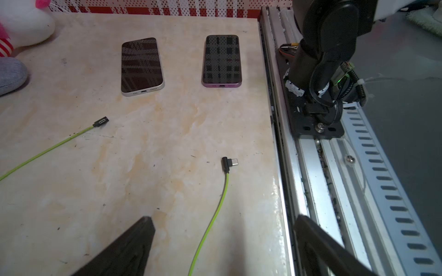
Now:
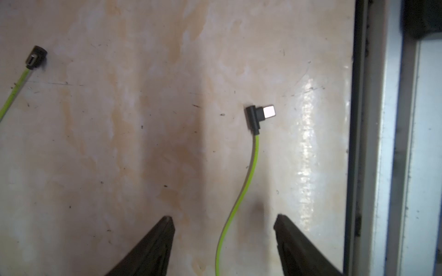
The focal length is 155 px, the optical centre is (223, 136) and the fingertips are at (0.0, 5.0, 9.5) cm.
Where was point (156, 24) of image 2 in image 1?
[179, 117]
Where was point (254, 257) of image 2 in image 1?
[220, 275]
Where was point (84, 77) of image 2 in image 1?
[126, 135]
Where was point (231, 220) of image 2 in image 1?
[205, 239]
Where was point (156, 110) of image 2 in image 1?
[167, 156]
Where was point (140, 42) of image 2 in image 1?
[168, 123]
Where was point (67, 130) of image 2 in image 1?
[96, 164]
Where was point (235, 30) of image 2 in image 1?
[219, 125]
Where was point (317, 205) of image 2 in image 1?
[266, 224]
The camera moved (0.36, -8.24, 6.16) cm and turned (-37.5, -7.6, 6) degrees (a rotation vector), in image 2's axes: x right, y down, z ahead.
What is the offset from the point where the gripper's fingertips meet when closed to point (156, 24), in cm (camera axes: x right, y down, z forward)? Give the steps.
Same point in image 1: (179, 117)
Lens distortion: small, but non-square pixels can throw off triangulation
Estimated depth ≈ 12.1 cm
Right of the camera ≈ -5.3 cm
Down from the camera ≈ -8.2 cm
Offset = (right, down, depth) - fingertips = (-5.3, -8.2, 12.1) - (0.0, 5.0, 9.5) = (-5.3, -13.2, 2.6) cm
Would closing now pinch that exact spot? no
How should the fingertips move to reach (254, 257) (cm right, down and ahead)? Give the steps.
Same point in image 1: (220, 275)
Lens distortion: small
Corrected for the turn = (220, 275) rotated by (37.5, 7.6, -6) degrees = (246, 147)
Shift in y = 147 - 257 = -110 px
Pixels from centre = 147 - 136 = 11 px
Depth = (focal length × move down - pixels from centre × move ahead) / shift = (155 × (-8.24) - 11 × 6.16) / (-110) = (-1277.2 - 67.76) / (-110) = -1344.96 / (-110) = 12.2 cm
Right of the camera ≈ 2.4 cm
Down from the camera ≈ 8.9 cm
Offset = (right, down, depth) - fingertips = (2.4, 8.9, 12.2) - (0.0, 5.0, 9.5) = (2.4, 3.9, 2.7) cm
Would closing now pinch that exact spot? no
